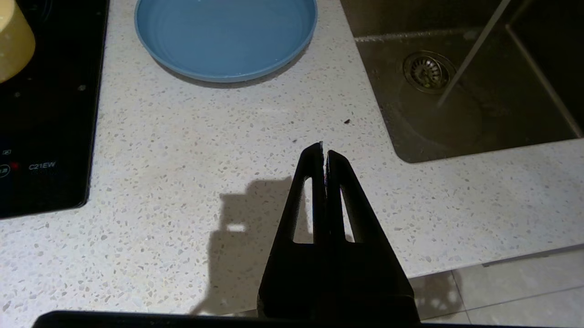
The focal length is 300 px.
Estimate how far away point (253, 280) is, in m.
0.24
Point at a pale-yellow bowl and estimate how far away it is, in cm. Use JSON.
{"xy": [14, 41], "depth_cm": 29.0}
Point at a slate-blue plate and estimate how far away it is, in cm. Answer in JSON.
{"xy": [226, 37], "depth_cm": 34.1}
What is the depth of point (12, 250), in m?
0.24
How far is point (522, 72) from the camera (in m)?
0.64
